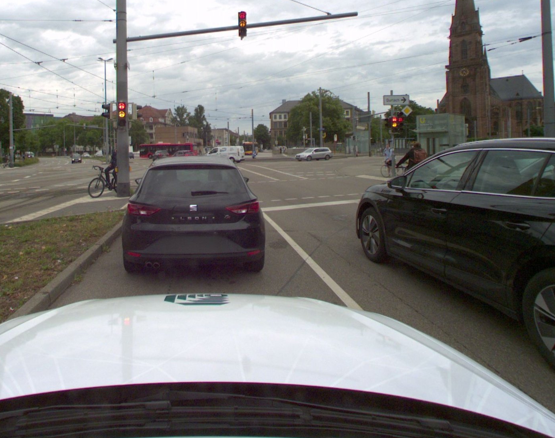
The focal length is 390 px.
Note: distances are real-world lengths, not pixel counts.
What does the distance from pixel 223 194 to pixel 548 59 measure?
20.8 m

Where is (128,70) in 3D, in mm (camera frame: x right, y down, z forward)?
(-4955, -4796, 11613)

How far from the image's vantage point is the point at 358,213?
6164mm

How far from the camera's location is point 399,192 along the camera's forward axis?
5.15 metres

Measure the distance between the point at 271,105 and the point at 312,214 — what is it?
91.3 feet

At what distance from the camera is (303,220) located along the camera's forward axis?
28.8ft

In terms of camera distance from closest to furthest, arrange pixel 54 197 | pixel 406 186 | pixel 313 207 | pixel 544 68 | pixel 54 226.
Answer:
1. pixel 406 186
2. pixel 54 226
3. pixel 313 207
4. pixel 54 197
5. pixel 544 68

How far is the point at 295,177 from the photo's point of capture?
2278 centimetres

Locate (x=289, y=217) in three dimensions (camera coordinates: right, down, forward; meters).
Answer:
(0.19, -0.05, 9.12)

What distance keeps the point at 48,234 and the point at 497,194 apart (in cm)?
624

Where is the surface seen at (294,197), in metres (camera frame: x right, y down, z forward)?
(0.42, -0.71, 12.84)

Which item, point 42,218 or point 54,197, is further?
point 54,197

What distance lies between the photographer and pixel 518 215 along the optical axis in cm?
340

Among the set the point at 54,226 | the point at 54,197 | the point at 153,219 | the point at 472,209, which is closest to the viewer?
the point at 472,209

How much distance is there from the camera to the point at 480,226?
3.72 metres

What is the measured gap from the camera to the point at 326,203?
38.8 feet

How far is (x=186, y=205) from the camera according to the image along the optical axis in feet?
14.0

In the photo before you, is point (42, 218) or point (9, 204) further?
point (9, 204)

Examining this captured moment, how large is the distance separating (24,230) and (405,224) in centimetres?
623

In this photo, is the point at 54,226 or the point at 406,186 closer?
the point at 406,186

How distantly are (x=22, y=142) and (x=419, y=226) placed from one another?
66.3 metres

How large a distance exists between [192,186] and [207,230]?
576 millimetres

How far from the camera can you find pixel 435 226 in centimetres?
431
